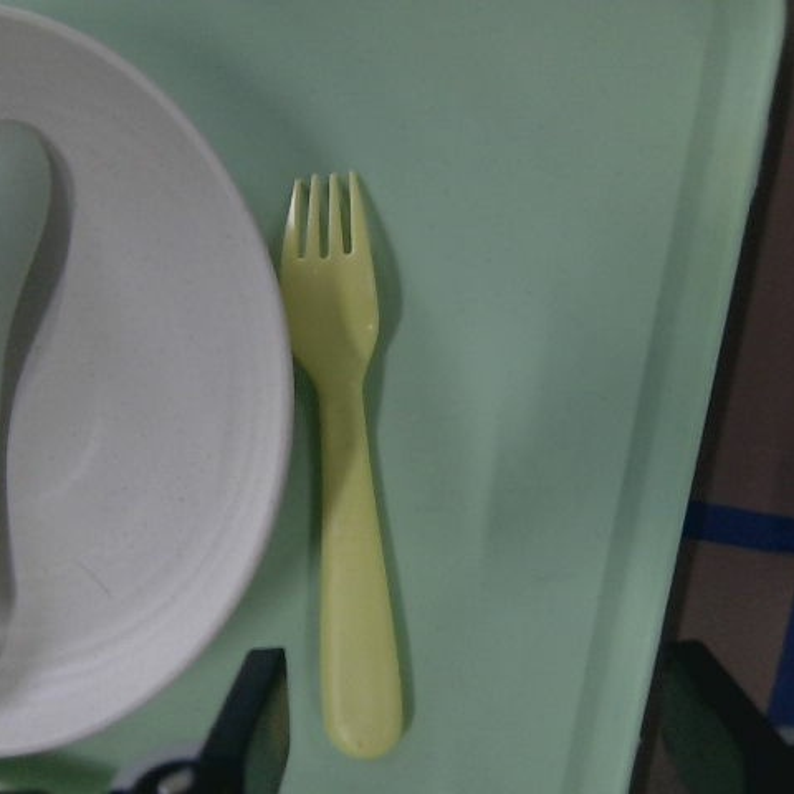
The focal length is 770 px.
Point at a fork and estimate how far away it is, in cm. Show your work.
Location: (330, 285)
Edges: (317, 175), (375, 756)
Size in the image = √((375 − 317)² + (756 − 175)²) = 584 px
True size ≈ 15.9 cm
Depth = focal length × true size / size in the image = 770 × 15.9 / 584 = 21.0 cm
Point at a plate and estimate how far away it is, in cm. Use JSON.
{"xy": [149, 425], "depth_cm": 21.8}
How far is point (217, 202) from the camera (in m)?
0.19
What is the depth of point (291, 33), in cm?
20.8
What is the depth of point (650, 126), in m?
0.19
